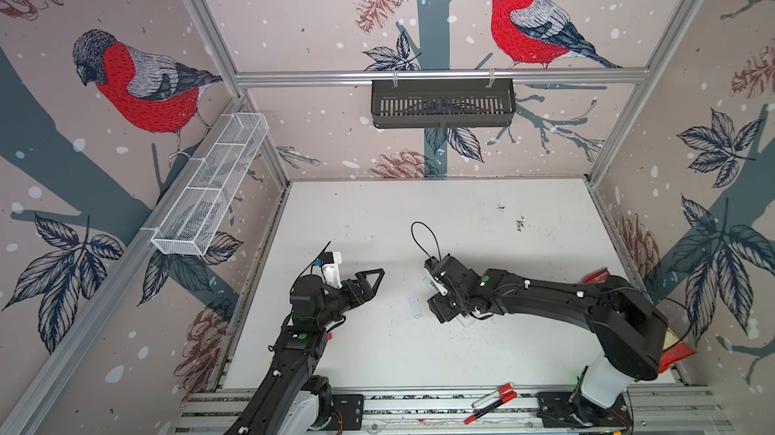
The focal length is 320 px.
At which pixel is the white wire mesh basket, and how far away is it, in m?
(193, 221), 0.729 m
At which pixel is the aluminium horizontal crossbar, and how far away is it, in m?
(241, 79), 0.964 m
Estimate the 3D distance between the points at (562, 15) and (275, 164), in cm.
104.7
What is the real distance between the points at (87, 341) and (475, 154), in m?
1.099
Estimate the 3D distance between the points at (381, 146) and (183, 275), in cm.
70.7
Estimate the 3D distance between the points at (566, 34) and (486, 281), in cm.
72.9
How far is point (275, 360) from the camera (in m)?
0.570
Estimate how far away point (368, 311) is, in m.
0.921
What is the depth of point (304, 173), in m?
1.286
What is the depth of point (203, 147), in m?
0.833
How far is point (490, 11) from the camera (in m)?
0.863
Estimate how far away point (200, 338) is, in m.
0.829
